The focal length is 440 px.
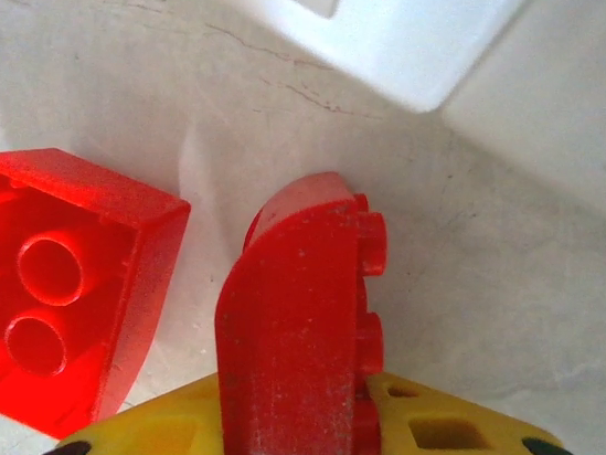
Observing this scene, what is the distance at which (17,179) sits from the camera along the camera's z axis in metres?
0.069

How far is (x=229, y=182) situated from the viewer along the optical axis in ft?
0.287

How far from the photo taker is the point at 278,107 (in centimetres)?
8.3

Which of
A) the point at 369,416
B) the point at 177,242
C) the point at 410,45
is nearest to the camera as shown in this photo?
the point at 410,45

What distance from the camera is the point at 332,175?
3.20 inches

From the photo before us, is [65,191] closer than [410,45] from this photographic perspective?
No

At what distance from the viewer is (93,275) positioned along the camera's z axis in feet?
0.241

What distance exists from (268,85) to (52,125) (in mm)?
47

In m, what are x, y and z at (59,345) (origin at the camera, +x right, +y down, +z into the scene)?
(-0.045, 0.022, 0.079)

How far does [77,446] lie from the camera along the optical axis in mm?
61

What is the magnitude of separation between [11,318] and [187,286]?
0.033 m

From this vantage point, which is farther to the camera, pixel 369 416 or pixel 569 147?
pixel 369 416

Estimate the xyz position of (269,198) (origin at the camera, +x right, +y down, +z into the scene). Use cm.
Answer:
(-0.7, -0.6, 8.7)

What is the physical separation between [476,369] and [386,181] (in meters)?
0.043

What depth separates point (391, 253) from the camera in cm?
8.6

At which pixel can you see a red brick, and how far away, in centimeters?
(294,330), 5.8 centimeters

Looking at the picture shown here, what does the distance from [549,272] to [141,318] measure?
0.255 feet

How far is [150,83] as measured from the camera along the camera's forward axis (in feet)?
0.279
